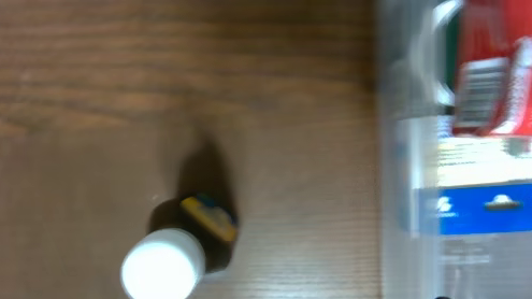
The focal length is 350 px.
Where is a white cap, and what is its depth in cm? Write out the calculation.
Position in the image: (163, 265)
Endpoints: (138, 243), (189, 294)
Size in the image = sqrt((189 - 138)^2 + (294 - 243)^2) = 72 px
Physical size: about 2.9 cm
Depth = focal length * physical size / size in the image = 350 * 2.9 / 72 = 14.1 cm
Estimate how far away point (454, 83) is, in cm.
17.2
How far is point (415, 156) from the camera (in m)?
0.21
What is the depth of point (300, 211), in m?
0.25
